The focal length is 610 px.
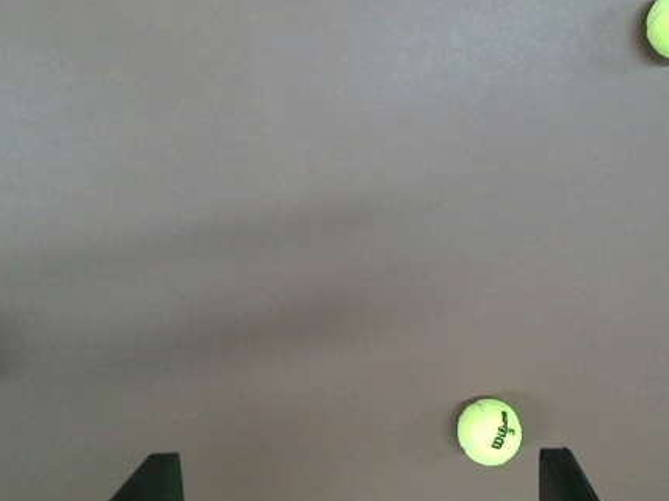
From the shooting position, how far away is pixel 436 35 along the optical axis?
1.929 feet

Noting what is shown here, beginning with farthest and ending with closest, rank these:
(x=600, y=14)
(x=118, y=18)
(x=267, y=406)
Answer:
(x=267, y=406) > (x=118, y=18) > (x=600, y=14)

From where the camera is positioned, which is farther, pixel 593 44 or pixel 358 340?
pixel 358 340

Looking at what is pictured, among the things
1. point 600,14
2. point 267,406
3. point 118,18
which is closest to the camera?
point 600,14

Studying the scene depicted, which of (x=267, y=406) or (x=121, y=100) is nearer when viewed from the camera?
(x=121, y=100)

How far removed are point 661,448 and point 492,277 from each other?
28.9 cm

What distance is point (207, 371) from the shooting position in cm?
69.8

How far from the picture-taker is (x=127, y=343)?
2.294 feet

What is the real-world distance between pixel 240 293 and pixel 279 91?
0.718ft

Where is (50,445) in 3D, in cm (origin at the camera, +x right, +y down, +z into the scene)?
(-32.4, 22.5, 73.9)

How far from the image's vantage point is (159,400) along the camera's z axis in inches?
28.03

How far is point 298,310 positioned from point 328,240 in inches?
3.37

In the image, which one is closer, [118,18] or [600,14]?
[600,14]

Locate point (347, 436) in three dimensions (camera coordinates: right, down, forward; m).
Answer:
(0.016, 0.212, 0.699)

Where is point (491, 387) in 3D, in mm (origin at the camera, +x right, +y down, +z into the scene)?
(176, 154, 667)

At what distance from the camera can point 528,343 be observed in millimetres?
651

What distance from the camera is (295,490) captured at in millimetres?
722

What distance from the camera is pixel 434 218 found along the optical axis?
2.068ft

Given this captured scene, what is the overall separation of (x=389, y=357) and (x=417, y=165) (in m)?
0.215

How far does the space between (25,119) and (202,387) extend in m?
0.337

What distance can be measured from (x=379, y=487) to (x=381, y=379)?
137mm

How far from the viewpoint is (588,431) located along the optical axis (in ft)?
2.191

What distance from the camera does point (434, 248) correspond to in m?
0.638
